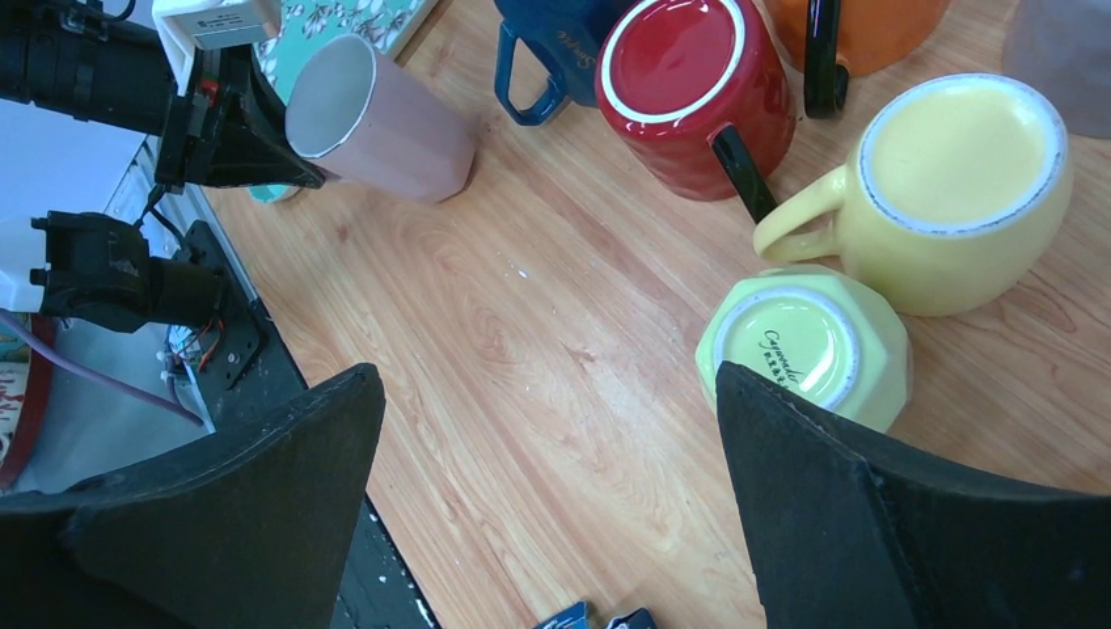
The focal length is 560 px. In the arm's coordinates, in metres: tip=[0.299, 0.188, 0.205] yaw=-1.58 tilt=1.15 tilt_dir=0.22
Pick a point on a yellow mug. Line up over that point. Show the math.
Yellow mug: pixel (946, 195)
Spot straight below the gripper: (704, 408)
Offset right in the picture ~ 0.110 m
Offset up in the picture ~ 0.062 m
Picture right, in the arm's axes = (cos(yaw), sin(yaw)) = (cos(-1.58), sin(-1.58)) = (-0.009, -1.000)
Picture up, in the arm's axes = (-sin(yaw), cos(yaw)) = (1.000, -0.009)
Move = offset right * picture right + offset up * picture up = 0.110 * (-0.009, -1.000) + 0.062 * (1.000, -0.009) = (0.061, -0.111) m
Goal = tip + move = (0.299, 0.188) + (0.061, -0.111) = (0.360, 0.077) m
Distance to move = sqrt(0.061**2 + (-0.111)**2) = 0.127 m
Lined up before moving (within 0.02 m)? 0.127 >= 0.02, so no
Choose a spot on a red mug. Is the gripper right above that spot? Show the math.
Red mug: pixel (696, 104)
Spot straight below the gripper: (704, 408)
Offset right in the picture ~ 0.028 m
Offset up in the picture ~ 0.130 m
Picture right, in the arm's axes = (cos(yaw), sin(yaw)) = (cos(-1.58), sin(-1.58)) = (-0.009, -1.000)
Picture up, in the arm's axes = (-sin(yaw), cos(yaw)) = (1.000, -0.009)
Move = offset right * picture right + offset up * picture up = 0.028 * (-0.009, -1.000) + 0.130 * (1.000, -0.009) = (0.130, -0.029) m
Goal = tip + move = (0.299, 0.188) + (0.130, -0.029) = (0.429, 0.159) m
Distance to move = sqrt(0.130**2 + (-0.029)**2) = 0.133 m
Lined up (within 0.02 m)? 0.133 >= 0.02, so no
